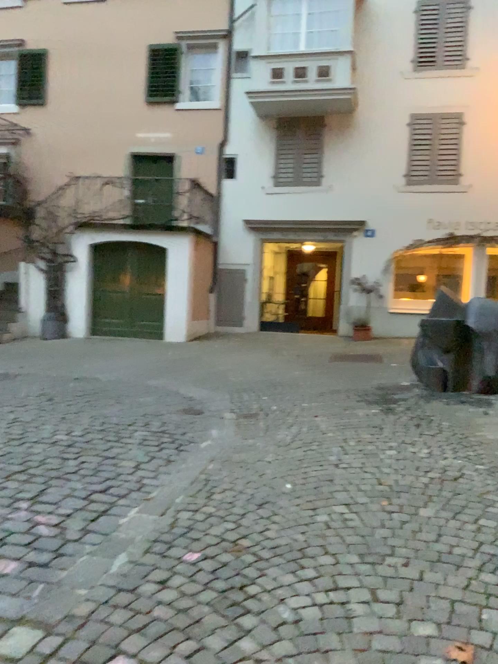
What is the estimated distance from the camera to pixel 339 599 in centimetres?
228

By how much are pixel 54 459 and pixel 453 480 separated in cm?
278

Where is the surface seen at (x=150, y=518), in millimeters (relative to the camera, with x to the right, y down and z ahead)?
(-540, 1075, 3070)

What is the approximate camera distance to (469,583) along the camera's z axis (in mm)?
2422

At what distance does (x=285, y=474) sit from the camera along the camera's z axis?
3.83 m

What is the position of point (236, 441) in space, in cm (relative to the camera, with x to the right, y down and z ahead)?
(-10, 98, 465)

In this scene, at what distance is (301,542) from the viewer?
9.23 ft

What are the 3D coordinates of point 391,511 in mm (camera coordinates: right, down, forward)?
(830, 1076, 3201)

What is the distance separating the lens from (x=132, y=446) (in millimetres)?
4398

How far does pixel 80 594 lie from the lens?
2.32 m

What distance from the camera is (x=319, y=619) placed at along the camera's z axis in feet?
7.01

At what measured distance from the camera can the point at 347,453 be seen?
14.0 feet

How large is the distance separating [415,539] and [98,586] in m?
1.57

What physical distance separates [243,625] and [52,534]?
1.24m

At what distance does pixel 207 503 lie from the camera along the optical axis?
3311 mm
